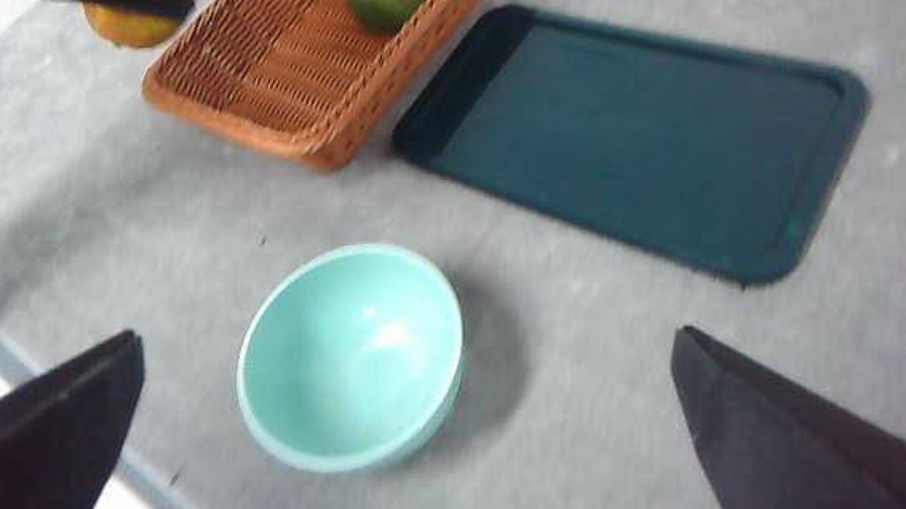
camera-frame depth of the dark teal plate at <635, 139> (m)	0.453
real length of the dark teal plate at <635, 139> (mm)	266
